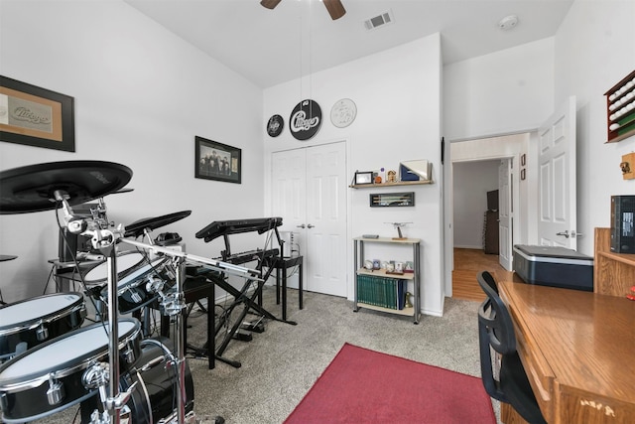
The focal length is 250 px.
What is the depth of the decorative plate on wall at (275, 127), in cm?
384.8
